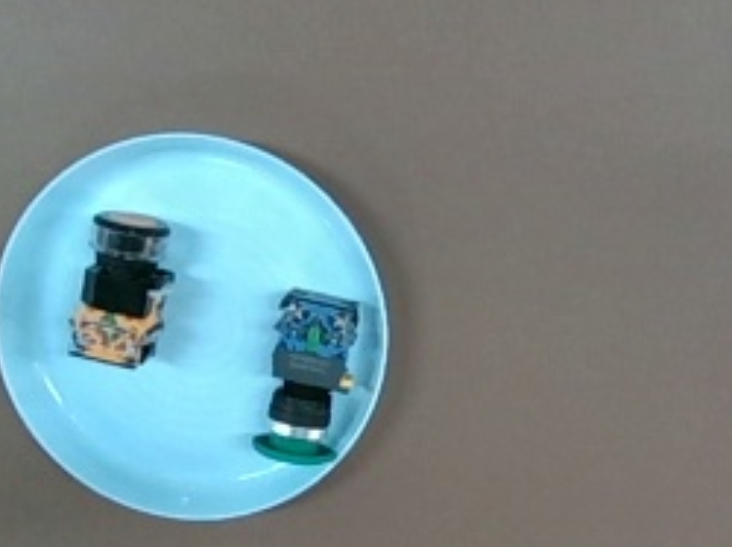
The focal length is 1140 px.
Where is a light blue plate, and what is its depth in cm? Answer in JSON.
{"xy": [153, 434], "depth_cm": 55.5}
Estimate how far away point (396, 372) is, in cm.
55.2
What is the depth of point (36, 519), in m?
0.567
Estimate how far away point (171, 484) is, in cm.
55.6
